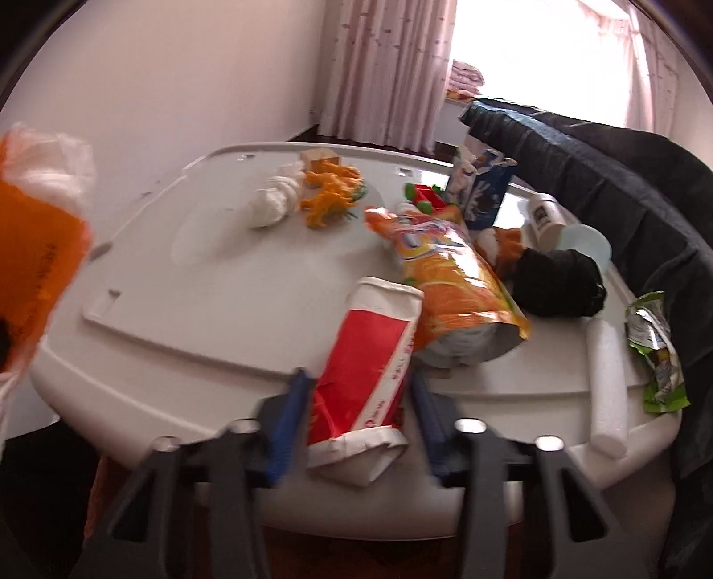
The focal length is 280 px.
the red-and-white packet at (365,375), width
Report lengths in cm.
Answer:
3.1 cm
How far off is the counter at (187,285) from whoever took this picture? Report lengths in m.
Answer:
0.156 m
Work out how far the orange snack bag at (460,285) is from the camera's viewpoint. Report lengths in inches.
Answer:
5.0 in
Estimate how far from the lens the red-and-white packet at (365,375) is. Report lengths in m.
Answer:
0.097 m
